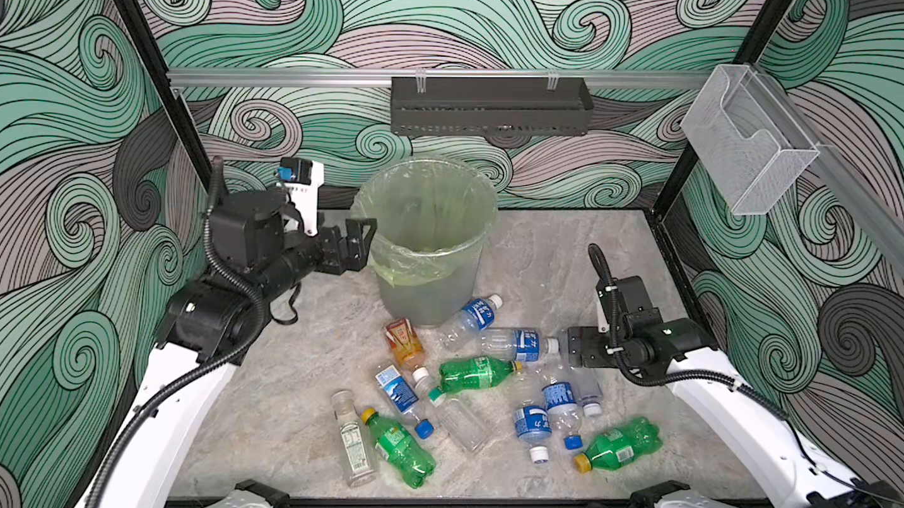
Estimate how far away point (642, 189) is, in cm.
123.5
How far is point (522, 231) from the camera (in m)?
1.194
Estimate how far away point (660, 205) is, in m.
1.238
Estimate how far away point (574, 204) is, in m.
1.267
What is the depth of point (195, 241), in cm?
113.8
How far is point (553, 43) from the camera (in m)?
0.932
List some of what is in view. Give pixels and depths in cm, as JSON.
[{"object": "orange juice bottle", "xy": [399, 333], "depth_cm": 93.4}, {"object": "clear empty bottle white cap", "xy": [460, 428], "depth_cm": 86.5}]
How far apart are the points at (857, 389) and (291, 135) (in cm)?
118.0
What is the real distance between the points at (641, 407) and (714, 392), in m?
0.437
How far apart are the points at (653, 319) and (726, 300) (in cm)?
53.0
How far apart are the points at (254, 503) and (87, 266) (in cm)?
48.7
